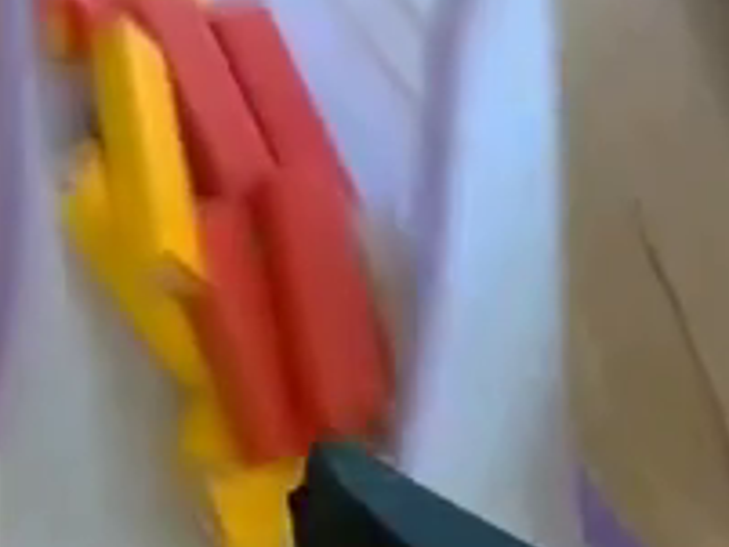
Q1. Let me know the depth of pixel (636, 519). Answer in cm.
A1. 40.3

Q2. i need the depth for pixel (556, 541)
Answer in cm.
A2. 39.4

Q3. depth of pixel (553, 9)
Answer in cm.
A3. 44.5

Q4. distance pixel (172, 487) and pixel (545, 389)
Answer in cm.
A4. 12.5

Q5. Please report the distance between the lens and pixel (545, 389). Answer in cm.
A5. 40.6

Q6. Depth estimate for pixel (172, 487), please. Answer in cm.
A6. 36.7

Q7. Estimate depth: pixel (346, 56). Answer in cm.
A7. 42.0

